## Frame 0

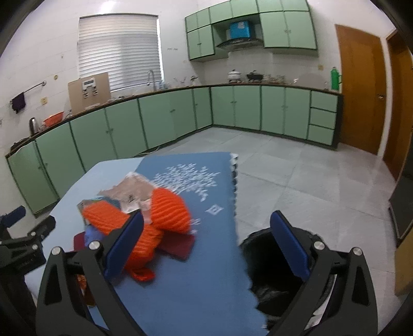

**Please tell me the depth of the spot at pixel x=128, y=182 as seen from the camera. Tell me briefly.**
Close to 27 centimetres.

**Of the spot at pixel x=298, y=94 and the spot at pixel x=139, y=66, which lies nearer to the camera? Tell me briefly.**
The spot at pixel x=298, y=94 is closer.

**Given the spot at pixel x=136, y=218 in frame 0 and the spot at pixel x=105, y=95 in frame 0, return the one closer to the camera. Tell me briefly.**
It looks like the spot at pixel x=136, y=218 in frame 0 is nearer.

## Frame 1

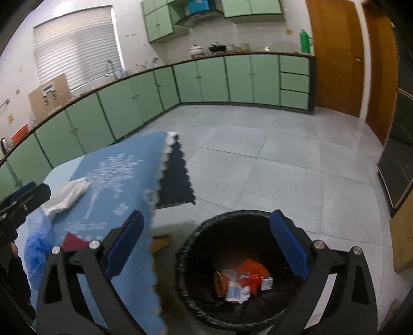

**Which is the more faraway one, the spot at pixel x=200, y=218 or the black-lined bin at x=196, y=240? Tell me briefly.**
It's the spot at pixel x=200, y=218.

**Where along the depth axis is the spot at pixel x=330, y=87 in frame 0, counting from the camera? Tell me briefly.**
Around 137 centimetres.

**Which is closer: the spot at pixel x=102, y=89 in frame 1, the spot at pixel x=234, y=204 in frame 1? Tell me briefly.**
The spot at pixel x=234, y=204 in frame 1 is closer to the camera.

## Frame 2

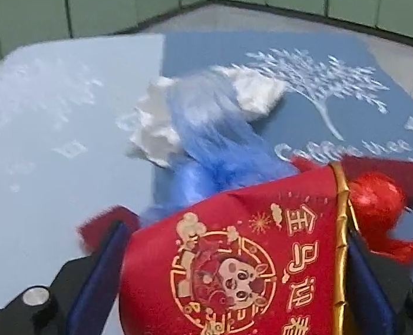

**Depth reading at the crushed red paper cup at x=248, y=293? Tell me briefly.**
I'd say 10 centimetres.

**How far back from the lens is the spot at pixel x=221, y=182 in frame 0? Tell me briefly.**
About 40 centimetres.

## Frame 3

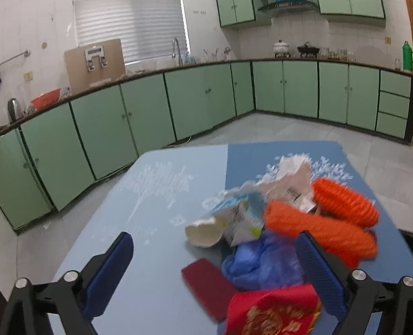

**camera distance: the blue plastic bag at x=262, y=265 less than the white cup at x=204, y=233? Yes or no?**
yes

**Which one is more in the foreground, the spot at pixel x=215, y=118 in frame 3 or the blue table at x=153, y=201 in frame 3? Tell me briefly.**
The blue table at x=153, y=201 in frame 3 is nearer.

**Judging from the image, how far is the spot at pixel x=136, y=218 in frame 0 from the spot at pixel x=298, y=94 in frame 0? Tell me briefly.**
It's about 221 centimetres.

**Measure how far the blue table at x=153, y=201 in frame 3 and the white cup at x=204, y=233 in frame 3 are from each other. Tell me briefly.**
Straight line: 17 centimetres.

